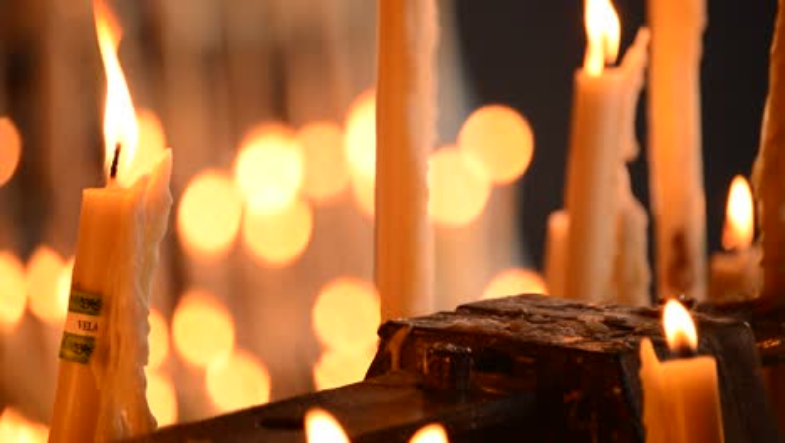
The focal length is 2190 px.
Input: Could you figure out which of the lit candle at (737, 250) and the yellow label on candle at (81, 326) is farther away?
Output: the lit candle
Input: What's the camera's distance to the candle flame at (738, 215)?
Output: 941 mm
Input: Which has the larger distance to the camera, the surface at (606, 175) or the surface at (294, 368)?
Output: the surface at (294, 368)
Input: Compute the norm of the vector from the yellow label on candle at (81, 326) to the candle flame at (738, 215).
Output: 314 mm
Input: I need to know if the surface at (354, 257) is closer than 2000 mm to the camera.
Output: yes
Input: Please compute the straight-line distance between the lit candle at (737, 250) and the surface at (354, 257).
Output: 307 mm
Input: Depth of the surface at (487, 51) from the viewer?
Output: 1302 mm
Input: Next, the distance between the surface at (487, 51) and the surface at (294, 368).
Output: 243 mm
